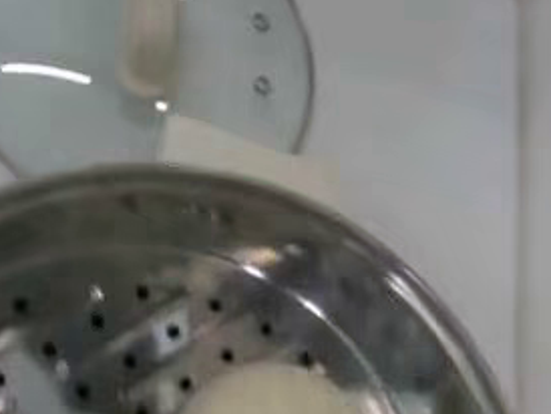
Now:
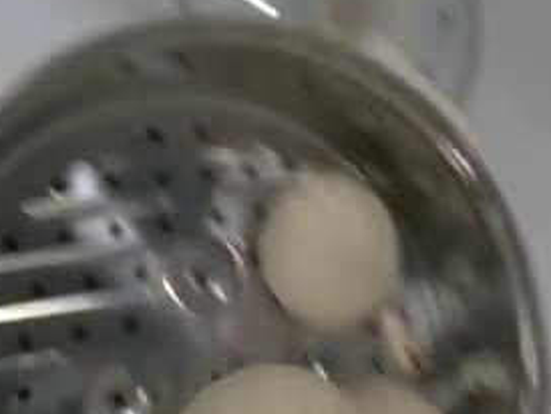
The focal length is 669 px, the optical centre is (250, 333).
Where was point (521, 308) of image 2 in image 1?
[453, 354]
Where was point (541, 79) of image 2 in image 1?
[382, 44]
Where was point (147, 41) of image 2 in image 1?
out of view
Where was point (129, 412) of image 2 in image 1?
out of view
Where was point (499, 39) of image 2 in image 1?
[323, 21]
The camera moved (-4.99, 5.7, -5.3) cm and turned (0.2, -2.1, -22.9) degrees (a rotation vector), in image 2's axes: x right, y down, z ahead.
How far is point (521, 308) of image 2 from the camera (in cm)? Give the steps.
Match in image 1: (453, 354)
Lens distortion: small
With the camera's turn undone = (453, 354) rotated by (-0.2, 2.1, 22.9) degrees = (454, 440)
Parallax in y = 440 - 308 = 132 px
Pixels from centre = 440 - 333 = 107 px
Depth = (focal length * move down - pixels from centre * move ahead) / parallax = (669 * 5.7 - 107 * (-5.3)) / 132 = (3813.3 - (-567.1)) / 132 = 4380.4 / 132 = 33.2 cm
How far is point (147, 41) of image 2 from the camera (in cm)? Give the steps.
Match in image 1: out of view, so can't triangulate
Depth by eye: about 26.3 cm
